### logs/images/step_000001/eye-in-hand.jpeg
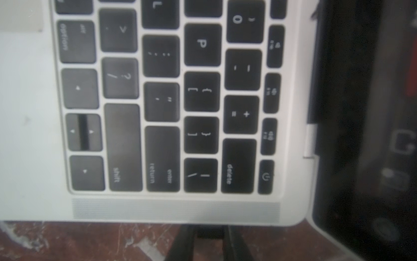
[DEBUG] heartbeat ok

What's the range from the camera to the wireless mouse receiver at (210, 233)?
The wireless mouse receiver at (210, 233) lies at roughly 4 inches from the camera.
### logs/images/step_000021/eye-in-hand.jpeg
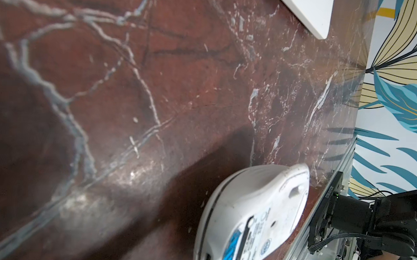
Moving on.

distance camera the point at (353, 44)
Looking through the camera, the point at (353, 44) is about 16 inches away.
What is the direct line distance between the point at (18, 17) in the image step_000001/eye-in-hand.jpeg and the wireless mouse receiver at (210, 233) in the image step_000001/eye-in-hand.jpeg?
The Euclidean distance from the point at (18, 17) in the image step_000001/eye-in-hand.jpeg to the wireless mouse receiver at (210, 233) in the image step_000001/eye-in-hand.jpeg measures 5 inches.
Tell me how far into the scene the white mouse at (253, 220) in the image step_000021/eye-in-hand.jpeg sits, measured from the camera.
The camera sees the white mouse at (253, 220) in the image step_000021/eye-in-hand.jpeg at a depth of 4 inches.
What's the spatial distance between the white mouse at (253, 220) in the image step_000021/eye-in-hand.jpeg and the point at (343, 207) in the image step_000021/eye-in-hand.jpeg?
The Euclidean distance from the white mouse at (253, 220) in the image step_000021/eye-in-hand.jpeg to the point at (343, 207) in the image step_000021/eye-in-hand.jpeg measures 15 inches.
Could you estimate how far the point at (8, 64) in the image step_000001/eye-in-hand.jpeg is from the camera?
The distance from the camera to the point at (8, 64) in the image step_000001/eye-in-hand.jpeg comes out to 3 inches.
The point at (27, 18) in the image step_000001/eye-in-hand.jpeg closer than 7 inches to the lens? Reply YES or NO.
YES
